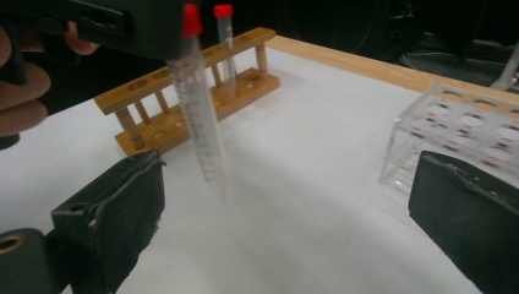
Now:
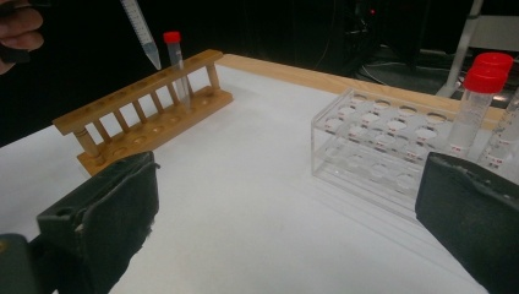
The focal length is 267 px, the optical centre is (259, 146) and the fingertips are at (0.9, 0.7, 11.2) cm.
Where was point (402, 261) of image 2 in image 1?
out of view
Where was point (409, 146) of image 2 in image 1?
out of view
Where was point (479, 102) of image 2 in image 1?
out of view
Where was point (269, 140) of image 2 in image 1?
[325, 134]
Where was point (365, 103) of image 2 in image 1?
[459, 102]
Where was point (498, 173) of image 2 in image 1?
out of view
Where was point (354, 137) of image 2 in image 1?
[451, 144]
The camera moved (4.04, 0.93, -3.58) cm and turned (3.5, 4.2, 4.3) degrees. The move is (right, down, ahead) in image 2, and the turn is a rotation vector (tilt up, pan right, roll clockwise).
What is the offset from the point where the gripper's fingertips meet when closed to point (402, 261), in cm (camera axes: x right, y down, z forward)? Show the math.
Match in image 1: out of view, so can't triangulate
Estimated depth ≈ 21.1 cm
Right of the camera = (x - centre x) × depth / focal length = (402 - 259) × 21.1 / 267 = 11.3 cm
Down from the camera = (y - centre y) × depth / focal length = (261 - 146) × 21.1 / 267 = 9.1 cm
Offset = (right, down, depth) - fingertips = (11.3, 9.1, 21.1) - (0.9, 0.7, 11.2) = (10.4, 8.4, 9.9) cm
Between the fingers? no
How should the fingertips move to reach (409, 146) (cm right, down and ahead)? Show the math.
Match in image 1: out of view, so can't triangulate
Estimated depth ≈ 21.5 cm
Right of the camera = (x - centre x) × depth / focal length = (409 - 259) × 21.5 / 267 = 12.1 cm
Down from the camera = (y - centre y) × depth / focal length = (146 - 146) × 21.5 / 267 = 0.0 cm
Offset = (right, down, depth) - fingertips = (12.1, 0.0, 21.5) - (0.9, 0.7, 11.2) = (11.2, -0.7, 10.3) cm
Between the fingers? no
